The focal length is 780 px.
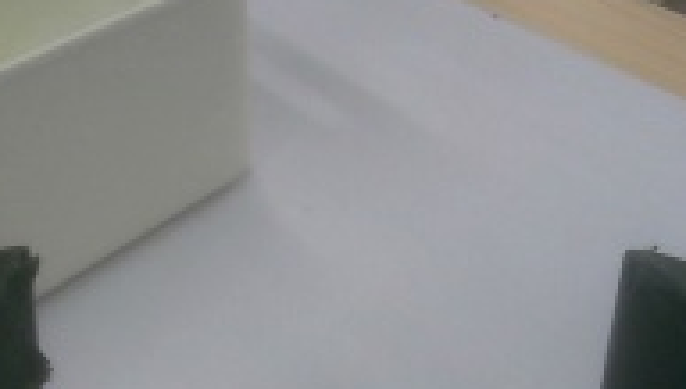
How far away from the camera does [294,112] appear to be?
1.162 ft

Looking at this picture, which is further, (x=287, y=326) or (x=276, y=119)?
(x=276, y=119)

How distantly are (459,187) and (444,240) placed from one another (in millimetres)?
30

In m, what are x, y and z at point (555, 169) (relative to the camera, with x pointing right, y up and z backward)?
(0.084, 0.010, -0.327)

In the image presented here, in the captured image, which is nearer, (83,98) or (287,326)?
(83,98)

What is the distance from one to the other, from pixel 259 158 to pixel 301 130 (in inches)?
1.01

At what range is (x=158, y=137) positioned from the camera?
26.6 centimetres

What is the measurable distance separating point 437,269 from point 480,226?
1.13 inches

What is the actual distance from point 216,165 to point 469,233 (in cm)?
9.9

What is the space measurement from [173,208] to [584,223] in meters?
0.155

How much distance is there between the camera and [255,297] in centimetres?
27.4

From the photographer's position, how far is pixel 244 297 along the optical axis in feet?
0.898

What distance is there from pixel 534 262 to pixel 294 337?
92 millimetres

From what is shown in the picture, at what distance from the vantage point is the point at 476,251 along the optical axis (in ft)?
0.960

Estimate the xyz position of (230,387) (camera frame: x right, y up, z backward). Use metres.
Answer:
(-0.037, -0.062, -0.246)

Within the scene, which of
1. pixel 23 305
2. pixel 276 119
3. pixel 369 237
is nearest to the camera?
pixel 23 305

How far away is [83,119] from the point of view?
23.9 cm

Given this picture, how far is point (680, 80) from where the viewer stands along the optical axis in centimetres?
41.3

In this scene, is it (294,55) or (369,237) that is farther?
(294,55)

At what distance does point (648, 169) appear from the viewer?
1.075 feet

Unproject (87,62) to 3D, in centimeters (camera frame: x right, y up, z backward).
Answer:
(-7.7, 4.0, -22.9)

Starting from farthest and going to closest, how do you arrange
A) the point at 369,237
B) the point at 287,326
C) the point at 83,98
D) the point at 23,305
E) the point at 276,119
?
the point at 276,119 > the point at 369,237 > the point at 287,326 > the point at 83,98 > the point at 23,305

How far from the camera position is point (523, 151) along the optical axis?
336 millimetres
